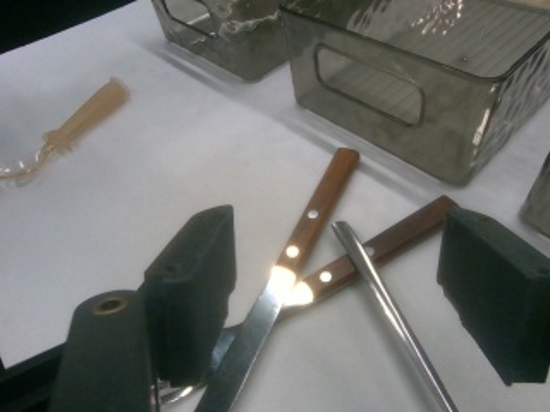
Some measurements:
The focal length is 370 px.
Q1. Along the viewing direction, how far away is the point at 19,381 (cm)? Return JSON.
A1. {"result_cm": 6.3}

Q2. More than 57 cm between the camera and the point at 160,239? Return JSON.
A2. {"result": false}

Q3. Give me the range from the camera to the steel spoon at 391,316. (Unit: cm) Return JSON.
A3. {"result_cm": 17.4}

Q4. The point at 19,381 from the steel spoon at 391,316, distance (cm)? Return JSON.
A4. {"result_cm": 14.9}

